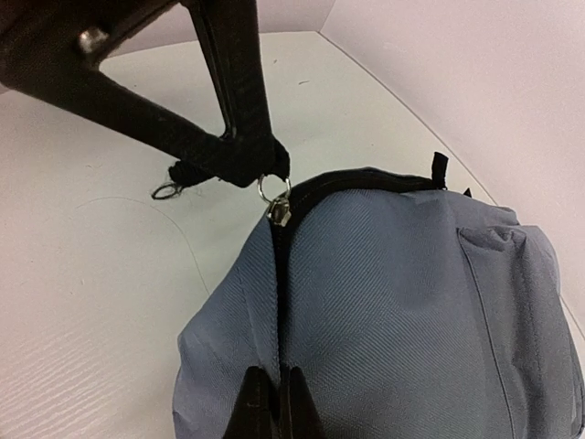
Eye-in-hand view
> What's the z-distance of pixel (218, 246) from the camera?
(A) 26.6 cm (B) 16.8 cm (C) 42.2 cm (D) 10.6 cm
(A) 26.6 cm
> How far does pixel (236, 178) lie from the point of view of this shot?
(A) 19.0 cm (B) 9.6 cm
(B) 9.6 cm
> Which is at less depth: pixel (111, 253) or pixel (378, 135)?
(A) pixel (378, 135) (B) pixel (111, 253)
(B) pixel (111, 253)
